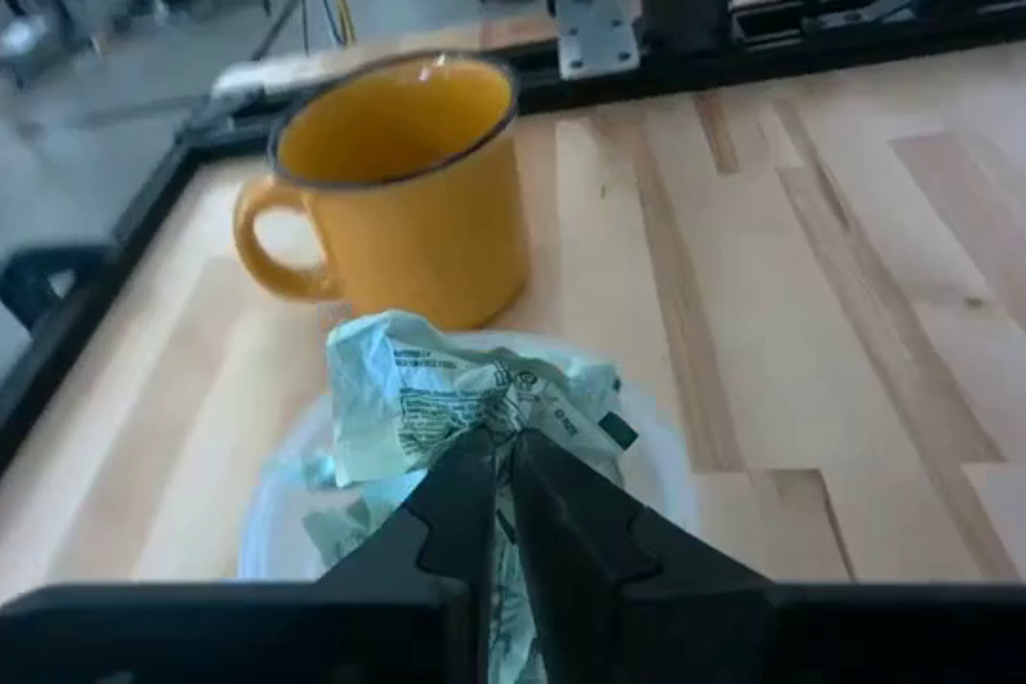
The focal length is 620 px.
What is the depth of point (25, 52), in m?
3.347
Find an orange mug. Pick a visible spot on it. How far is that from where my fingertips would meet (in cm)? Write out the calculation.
Where the fingertips would meet: pixel (505, 455), depth ≈ 11.0 cm
Orange mug: pixel (439, 113), depth ≈ 29.6 cm
Forward = object depth - fingertip depth = 29.6 - 11.0 = 18.6 cm
Right of the fingertips ≈ -1.4 cm
Down from the fingertips ≈ -13.2 cm
Total distance = sqrt(forward^2 + right^2 + down^2) = sqrt(18.6^2 + (-1.4)^2 + (-13.2)^2) = 22.9 cm
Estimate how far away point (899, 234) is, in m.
0.279
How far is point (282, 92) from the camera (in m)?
0.496
